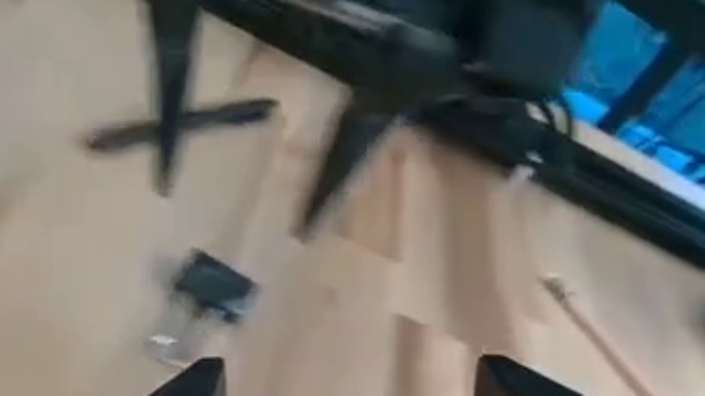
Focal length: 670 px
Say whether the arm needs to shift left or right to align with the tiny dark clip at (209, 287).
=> Left.
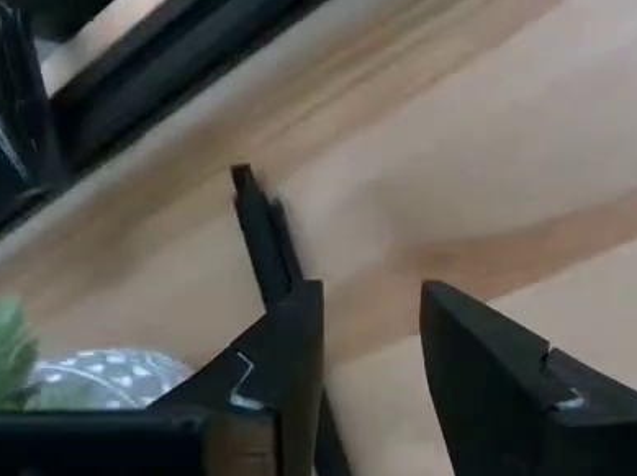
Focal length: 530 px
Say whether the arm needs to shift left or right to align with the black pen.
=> Left.
